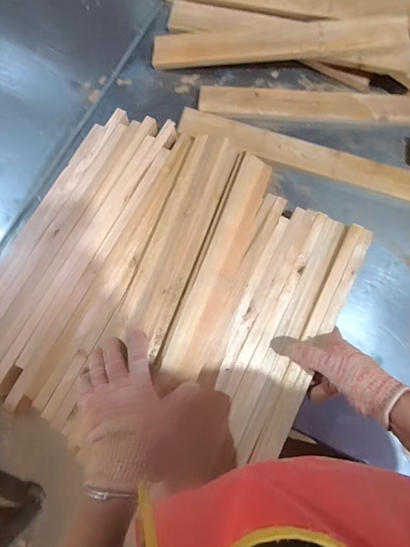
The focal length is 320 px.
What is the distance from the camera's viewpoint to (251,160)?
527 millimetres

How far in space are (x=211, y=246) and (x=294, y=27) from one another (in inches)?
19.39

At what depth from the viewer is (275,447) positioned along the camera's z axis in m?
0.489

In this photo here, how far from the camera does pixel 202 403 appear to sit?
19.37 inches

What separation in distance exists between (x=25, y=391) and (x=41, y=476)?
0.961 m

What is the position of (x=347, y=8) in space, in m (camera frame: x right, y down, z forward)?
(0.288, -0.536, 0.612)

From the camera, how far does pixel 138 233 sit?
54.0 cm

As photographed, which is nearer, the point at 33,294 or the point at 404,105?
the point at 33,294

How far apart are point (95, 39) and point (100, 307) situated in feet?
2.015

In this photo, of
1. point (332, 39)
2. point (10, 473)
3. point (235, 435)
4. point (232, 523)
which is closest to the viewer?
point (232, 523)

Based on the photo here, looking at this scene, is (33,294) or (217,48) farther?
(217,48)

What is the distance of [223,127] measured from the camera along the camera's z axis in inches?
24.33

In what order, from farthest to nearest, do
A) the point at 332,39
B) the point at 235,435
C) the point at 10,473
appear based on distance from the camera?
1. the point at 10,473
2. the point at 332,39
3. the point at 235,435

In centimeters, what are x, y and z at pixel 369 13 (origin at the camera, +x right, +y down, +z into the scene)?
(32.6, -51.7, 60.1)

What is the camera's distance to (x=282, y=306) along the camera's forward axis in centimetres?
52.0

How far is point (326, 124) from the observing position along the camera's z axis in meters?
0.650

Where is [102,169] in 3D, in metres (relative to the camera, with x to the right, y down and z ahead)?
(-0.181, -0.184, 0.557)

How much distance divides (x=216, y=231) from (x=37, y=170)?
39.0 cm

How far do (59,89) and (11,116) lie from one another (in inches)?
4.48

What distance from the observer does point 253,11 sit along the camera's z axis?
63.1 cm

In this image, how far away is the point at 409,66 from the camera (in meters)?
0.602

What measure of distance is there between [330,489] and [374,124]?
668mm

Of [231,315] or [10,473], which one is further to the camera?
[10,473]
